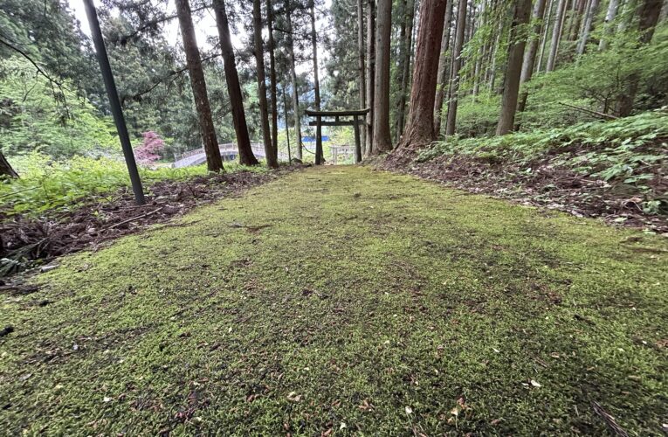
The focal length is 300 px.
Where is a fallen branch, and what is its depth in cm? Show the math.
Location: (134, 218)
Opposite edges: (105, 229), (163, 207)
Size in pixels = sqrt((163 - 105)**2 + (229 - 207)**2) = 62 px
Physical size ~ 89.9 cm
Depth = focal length * physical size / size in pixels = 300 * 89.9 / 62 = 435.0 cm
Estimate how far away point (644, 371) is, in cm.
267.9
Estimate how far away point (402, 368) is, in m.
2.741
